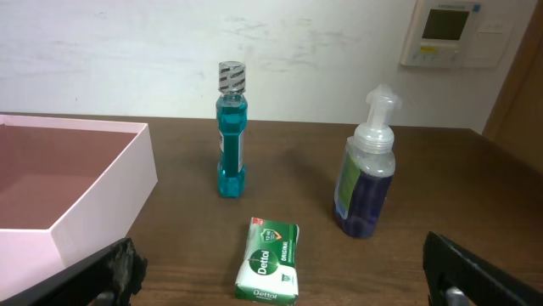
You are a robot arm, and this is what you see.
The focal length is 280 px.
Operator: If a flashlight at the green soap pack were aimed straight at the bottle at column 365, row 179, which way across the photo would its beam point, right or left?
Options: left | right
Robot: right
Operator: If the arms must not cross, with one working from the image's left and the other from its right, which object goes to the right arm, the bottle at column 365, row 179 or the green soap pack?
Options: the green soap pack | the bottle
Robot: the bottle
